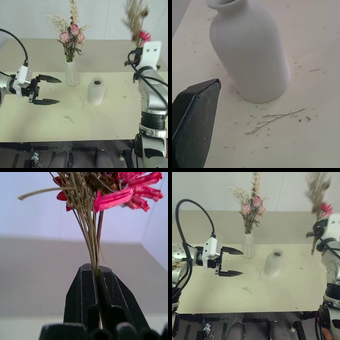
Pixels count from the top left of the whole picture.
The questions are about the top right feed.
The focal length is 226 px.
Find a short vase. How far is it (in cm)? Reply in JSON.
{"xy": [250, 49], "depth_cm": 22.6}
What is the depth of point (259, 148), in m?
0.249
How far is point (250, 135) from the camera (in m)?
0.262
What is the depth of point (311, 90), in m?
0.284
